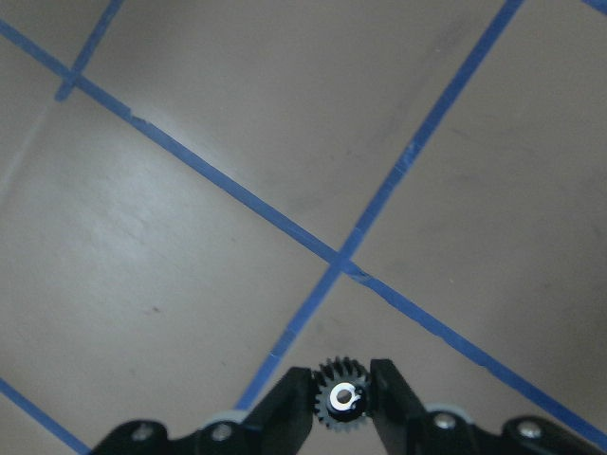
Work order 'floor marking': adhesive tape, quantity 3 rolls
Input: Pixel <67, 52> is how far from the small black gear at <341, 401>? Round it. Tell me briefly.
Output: Close to 34 cm.
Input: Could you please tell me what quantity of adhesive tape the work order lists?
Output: 3 rolls
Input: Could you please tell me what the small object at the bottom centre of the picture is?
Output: A small toothed gear
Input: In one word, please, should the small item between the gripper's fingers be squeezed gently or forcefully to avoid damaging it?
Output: Gently
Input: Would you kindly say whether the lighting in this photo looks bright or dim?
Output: Rather dim
